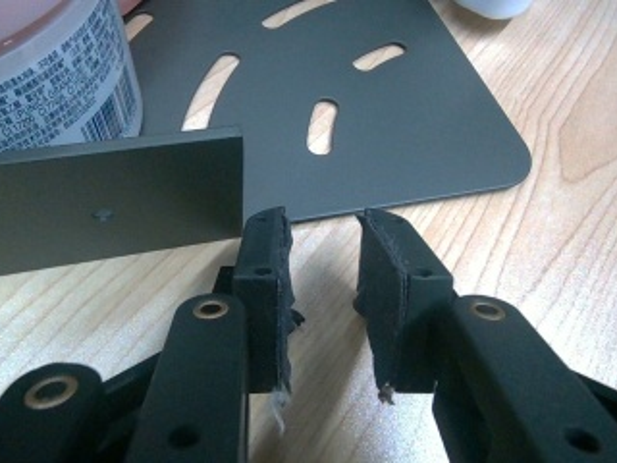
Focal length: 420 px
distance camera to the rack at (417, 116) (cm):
14.8
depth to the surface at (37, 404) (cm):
5.0
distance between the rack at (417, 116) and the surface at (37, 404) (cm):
13.6
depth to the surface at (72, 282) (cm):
10.4
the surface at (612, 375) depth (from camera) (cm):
11.0
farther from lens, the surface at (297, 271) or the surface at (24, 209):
surface at (297, 271)
